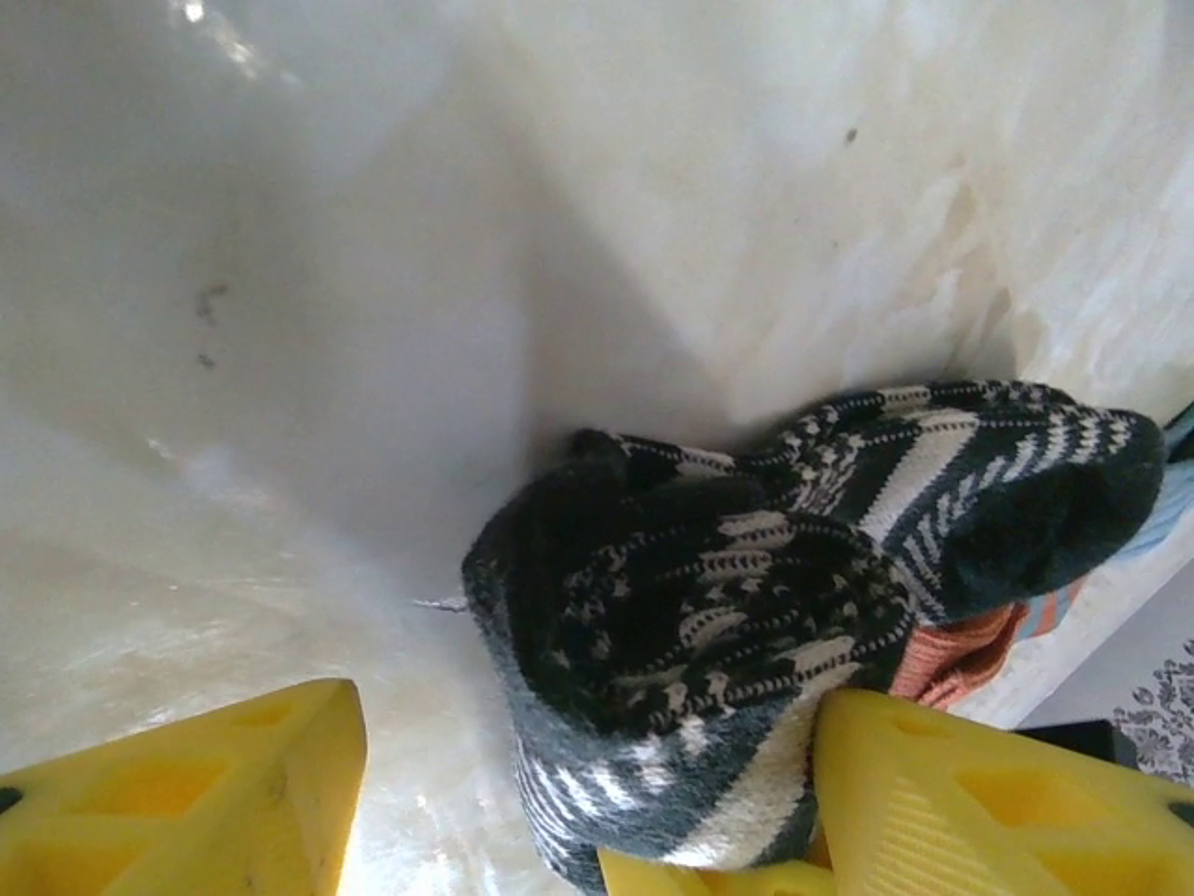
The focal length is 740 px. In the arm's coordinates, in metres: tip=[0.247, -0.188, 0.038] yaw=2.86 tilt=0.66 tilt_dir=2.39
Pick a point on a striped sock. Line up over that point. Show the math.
Striped sock: pixel (709, 598)
Spot straight below the gripper: (492, 586)
Error right in the picture ≈ 0.017 m
Error up in the picture ≈ 0.013 m
Picture right, in the arm's axes = (cos(yaw), sin(yaw)) = (cos(2.86), sin(2.86)) = (-0.961, 0.278)
Picture up, in the arm's axes = (-sin(yaw), cos(yaw)) = (-0.278, -0.961)
Move = error right × picture right + error up × picture up = 0.017 × (-0.961, 0.278) + 0.013 × (-0.278, -0.961) = (-0.020, -0.008) m
Goal = tip + move = (0.247, -0.188) + (-0.020, -0.008) = (0.227, -0.196) m
Length of the move = √((-0.020)² + (-0.008)²) = 0.022 m
Lined up already (within 0.02 m)? 0.022 ≥ 0.02, so no
